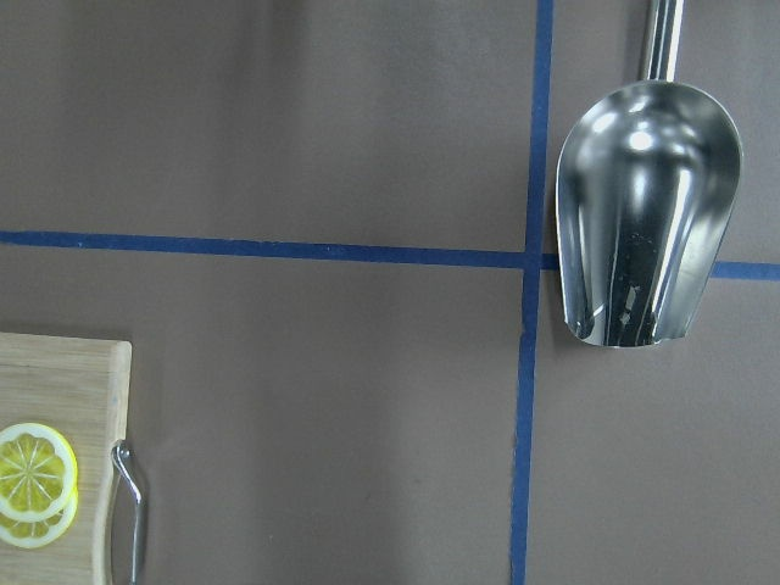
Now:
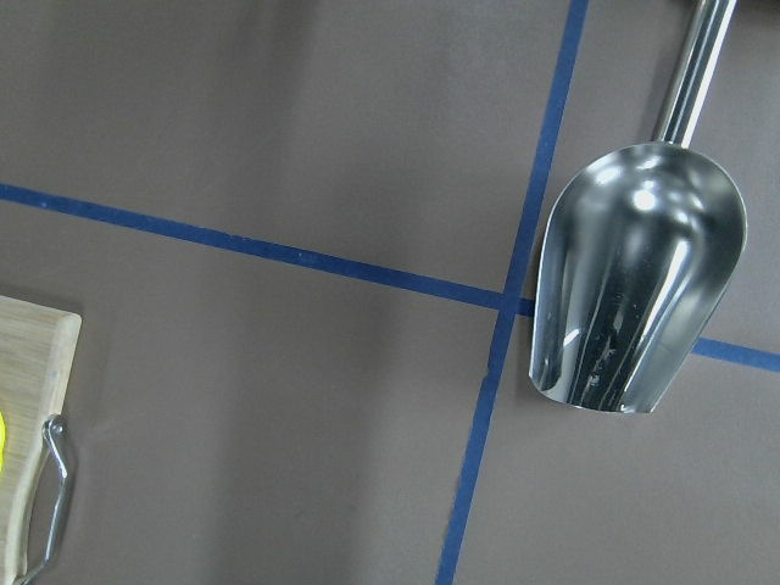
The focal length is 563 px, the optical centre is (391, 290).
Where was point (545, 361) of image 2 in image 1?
[577, 308]
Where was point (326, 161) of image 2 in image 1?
[337, 159]
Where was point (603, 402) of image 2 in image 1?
[639, 338]
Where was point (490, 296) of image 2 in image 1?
[513, 257]
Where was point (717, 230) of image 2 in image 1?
[714, 156]
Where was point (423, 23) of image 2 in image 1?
[406, 18]
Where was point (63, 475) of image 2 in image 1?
[138, 498]
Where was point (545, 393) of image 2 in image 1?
[582, 338]
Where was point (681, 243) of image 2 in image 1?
[683, 174]
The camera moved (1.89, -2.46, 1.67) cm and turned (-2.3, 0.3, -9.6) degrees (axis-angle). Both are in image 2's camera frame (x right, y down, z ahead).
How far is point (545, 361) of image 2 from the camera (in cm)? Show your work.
In image 1: (577, 308)
Lens distortion: small
Without the rotation = (577, 308) rotated by (2.3, -0.3, 9.6) degrees = (570, 316)
Parallax in y = 316 - 361 = -45 px
Pixels from centre = 316 - 290 = 26 px
Depth = (focal length · move down - pixels from centre · move ahead) / parallax = (563 · (-2.46) - 26 · 1.67) / (-45) = (-1384.98 - 43.42) / (-45) = -1428.4 / (-45) = 31.7 cm
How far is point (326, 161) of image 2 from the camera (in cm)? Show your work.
In image 1: (337, 159)
Lens distortion: small
Without the rotation = (337, 159) rotated by (2.3, -0.3, 9.6) degrees = (358, 127)
Parallax in y = 127 - 161 = -34 px
Pixels from centre = 127 - 290 = -163 px
Depth = (focal length · move down - pixels from centre · move ahead) / parallax = (563 · (-2.46) - (-163) · 1.67) / (-34) = (-1384.98 - (-272.21)) / (-34) = -1112.77 / (-34) = 32.7 cm
